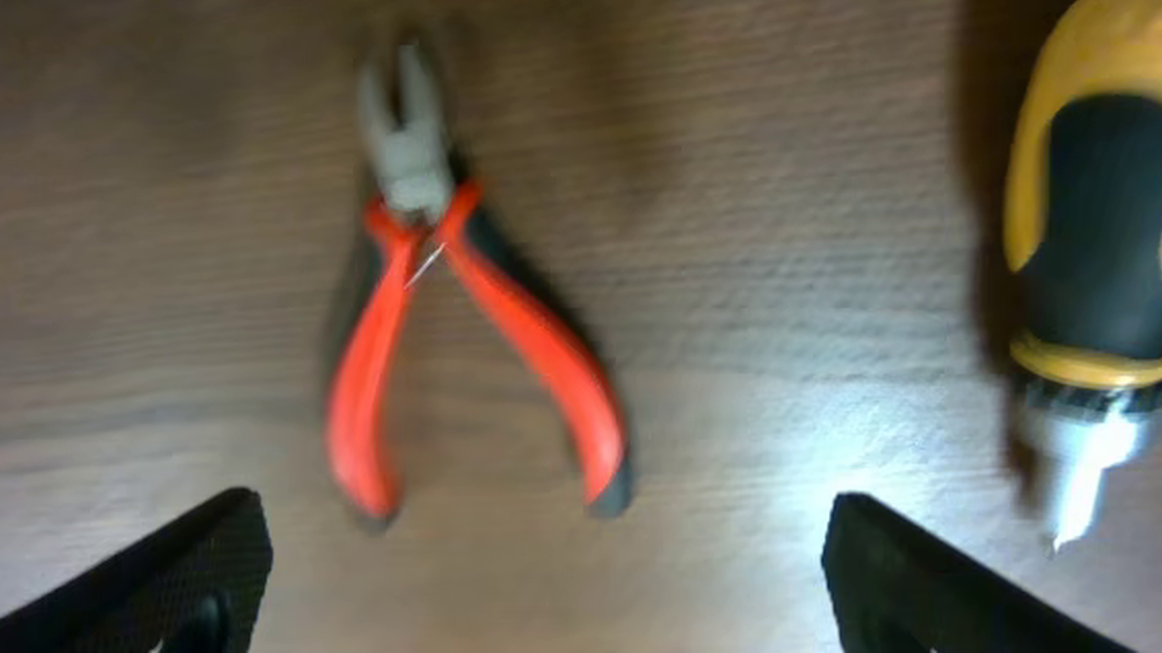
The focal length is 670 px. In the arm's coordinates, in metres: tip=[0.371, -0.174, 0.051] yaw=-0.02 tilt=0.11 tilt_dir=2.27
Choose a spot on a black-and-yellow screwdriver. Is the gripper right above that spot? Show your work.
Black-and-yellow screwdriver: pixel (1109, 157)
Spot straight below the gripper: (561, 369)
Error right in the picture ≈ 0.085 m
Error up in the picture ≈ 0.050 m
Picture right, in the arm's axes = (cos(yaw), sin(yaw)) = (cos(-0.02), sin(-0.02)) = (1.000, -0.020)
Picture up, in the arm's axes = (-sin(yaw), cos(yaw)) = (0.020, 1.000)
Move = error right * picture right + error up * picture up = 0.085 * (1.000, -0.020) + 0.050 * (0.020, 1.000) = (0.086, 0.048) m
Target = tip + move = (0.371, -0.174) + (0.086, 0.048) = (0.457, -0.126) m
Distance to move = sqrt(0.086^2 + 0.048^2) = 0.098 m
Lined up (within 0.02 m)? 0.098 >= 0.02, so no
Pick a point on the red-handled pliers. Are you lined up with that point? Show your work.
Red-handled pliers: pixel (423, 204)
Spot straight below the gripper: (561, 369)
Error right in the picture ≈ -0.028 m
Error up in the picture ≈ 0.034 m
Picture right, in the arm's axes = (cos(yaw), sin(yaw)) = (cos(-0.02), sin(-0.02)) = (1.000, -0.020)
Picture up, in the arm's axes = (-sin(yaw), cos(yaw)) = (0.020, 1.000)
Move = error right * picture right + error up * picture up = -0.028 * (1.000, -0.020) + 0.034 * (0.020, 1.000) = (-0.027, 0.035) m
Target = tip + move = (0.371, -0.174) + (-0.027, 0.035) = (0.344, -0.139) m
Distance to move = sqrt((-0.027)^2 + 0.035^2) = 0.044 m
Lined up (within 0.02 m)? 0.044 >= 0.02, so no
